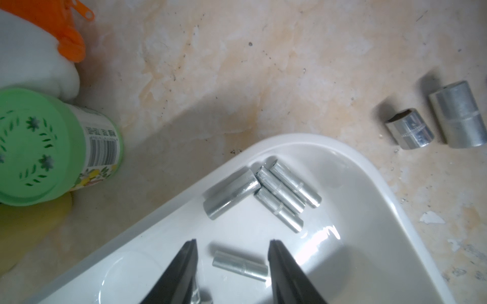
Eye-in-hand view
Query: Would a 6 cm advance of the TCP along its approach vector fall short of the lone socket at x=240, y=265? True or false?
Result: False
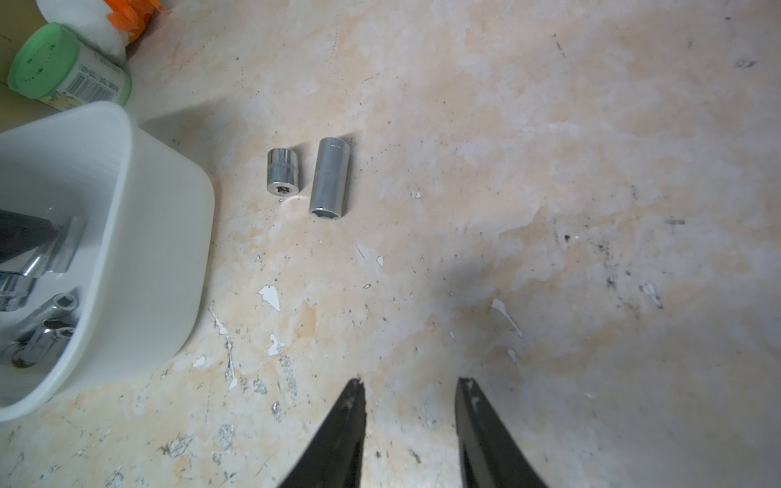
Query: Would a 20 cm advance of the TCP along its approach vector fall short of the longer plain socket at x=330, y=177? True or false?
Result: False
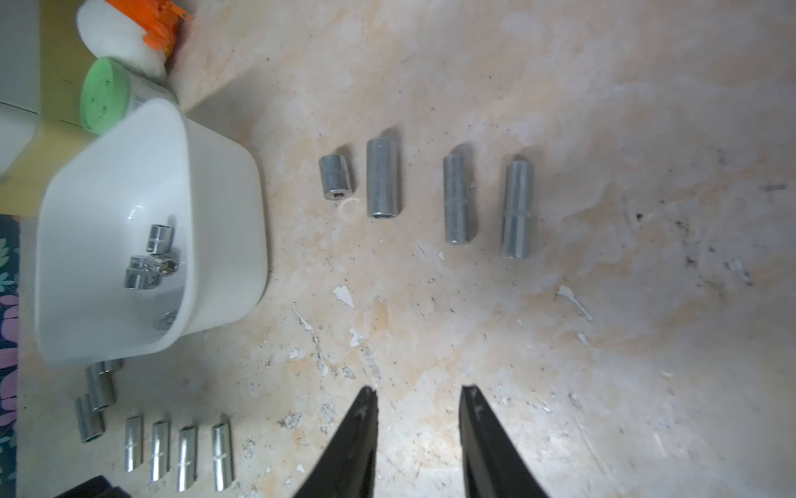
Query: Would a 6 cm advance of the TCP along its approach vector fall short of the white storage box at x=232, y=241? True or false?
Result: True
